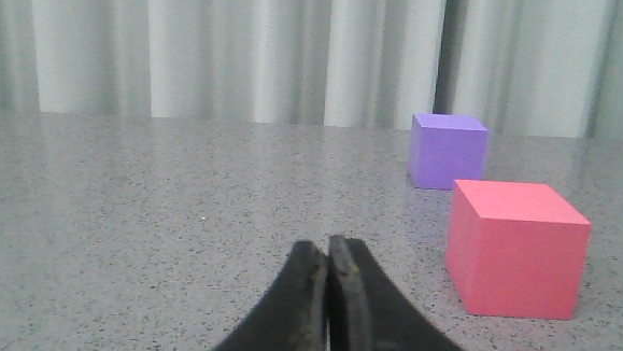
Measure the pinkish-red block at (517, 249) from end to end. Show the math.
Actual size: about 8.1 cm
Opposite edges: (447, 245), (585, 253)
Apparent size = sqrt((585 - 447)^2 + (253 - 245)^2) = 138 px
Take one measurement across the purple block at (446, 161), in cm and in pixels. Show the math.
Actual size: about 7.3 cm
Opposite edges: (445, 189), (450, 115)
Apparent size = sqrt((450 - 445)^2 + (189 - 115)^2) = 74 px
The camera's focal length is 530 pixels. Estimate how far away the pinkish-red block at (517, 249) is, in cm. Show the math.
Distance from the camera = focal length * actual size / apparent size = 530 * 8.1 / 138 = 31.1 cm
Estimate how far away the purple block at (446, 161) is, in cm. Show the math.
Distance from the camera = focal length * actual size / apparent size = 530 * 7.3 / 74 = 52.3 cm
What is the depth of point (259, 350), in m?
0.07
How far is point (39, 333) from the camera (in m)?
0.27
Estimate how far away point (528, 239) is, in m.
0.29
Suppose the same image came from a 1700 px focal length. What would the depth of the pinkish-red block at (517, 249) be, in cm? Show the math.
Distance from the camera = focal length * actual size / apparent size = 1700 * 8.1 / 138 = 99.8 cm
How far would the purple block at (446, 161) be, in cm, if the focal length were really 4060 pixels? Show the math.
Distance from the camera = focal length * actual size / apparent size = 4060 * 7.3 / 74 = 400.5 cm
